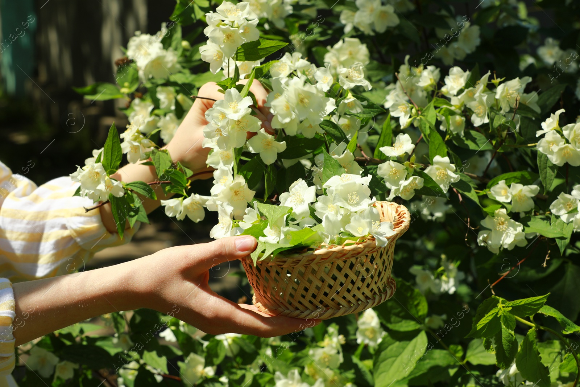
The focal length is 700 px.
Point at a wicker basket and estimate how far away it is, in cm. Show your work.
Location: (329, 275)
Edges: (253, 302), (407, 228)
Span in the image = sqrt((407 - 253)^2 + (302 - 228)^2) = 171 px
Actual span ≈ 16.5 cm
Distance from the camera = focal length * actual span / span in the image = 700 * 16.5 / 171 = 67.5 cm
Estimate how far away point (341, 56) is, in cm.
93.6
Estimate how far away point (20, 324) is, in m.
0.74
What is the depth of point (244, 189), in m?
0.71
